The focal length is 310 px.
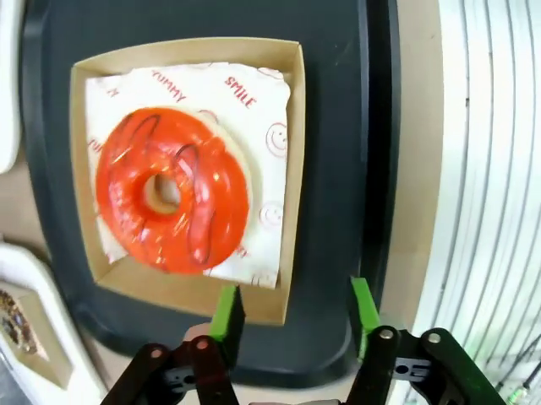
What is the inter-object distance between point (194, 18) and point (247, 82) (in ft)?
0.180

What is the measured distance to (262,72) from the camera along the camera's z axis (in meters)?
0.143

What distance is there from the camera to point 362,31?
0.136 metres

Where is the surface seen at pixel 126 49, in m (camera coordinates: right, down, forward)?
(-0.075, -0.082, 0.132)

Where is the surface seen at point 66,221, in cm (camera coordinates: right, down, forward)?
(-17.1, 1.2, 21.7)

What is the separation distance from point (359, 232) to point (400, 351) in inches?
3.39

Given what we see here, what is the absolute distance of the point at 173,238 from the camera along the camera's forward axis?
15.0cm

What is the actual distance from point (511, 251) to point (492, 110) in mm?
149

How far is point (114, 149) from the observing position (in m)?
0.142

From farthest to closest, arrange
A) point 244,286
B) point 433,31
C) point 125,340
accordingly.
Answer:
point 125,340
point 244,286
point 433,31

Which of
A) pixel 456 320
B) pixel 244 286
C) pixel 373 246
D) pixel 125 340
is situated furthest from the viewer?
pixel 456 320

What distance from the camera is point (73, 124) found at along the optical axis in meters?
0.149

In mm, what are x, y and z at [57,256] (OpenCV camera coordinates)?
(-189, 44, 223)

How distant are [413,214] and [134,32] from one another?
0.201 meters

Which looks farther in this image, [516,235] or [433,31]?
[516,235]

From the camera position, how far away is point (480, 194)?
0.249m

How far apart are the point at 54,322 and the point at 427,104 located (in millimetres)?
393

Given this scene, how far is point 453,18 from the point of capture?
21.2cm

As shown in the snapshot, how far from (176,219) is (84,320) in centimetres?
19.3

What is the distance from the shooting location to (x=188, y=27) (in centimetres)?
15.1

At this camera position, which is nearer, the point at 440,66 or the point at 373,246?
the point at 440,66

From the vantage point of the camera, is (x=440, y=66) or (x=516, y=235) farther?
(x=516, y=235)

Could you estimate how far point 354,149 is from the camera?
157 mm
